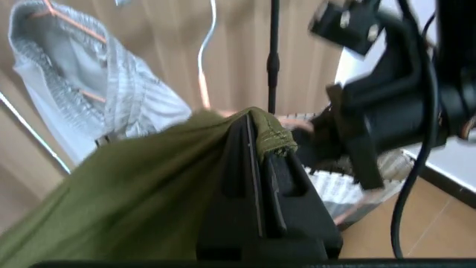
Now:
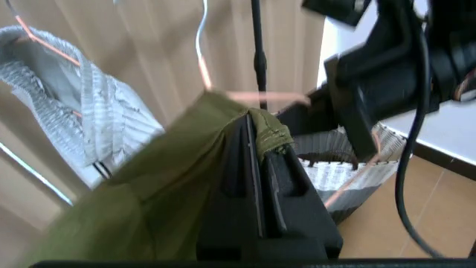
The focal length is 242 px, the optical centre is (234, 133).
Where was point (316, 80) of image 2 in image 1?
hidden
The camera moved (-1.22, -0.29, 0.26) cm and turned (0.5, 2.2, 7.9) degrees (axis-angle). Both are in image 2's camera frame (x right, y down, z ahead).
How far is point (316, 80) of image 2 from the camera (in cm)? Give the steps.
Same point in image 1: hidden, so can't triangulate
Depth by eye ~ 135.4 cm
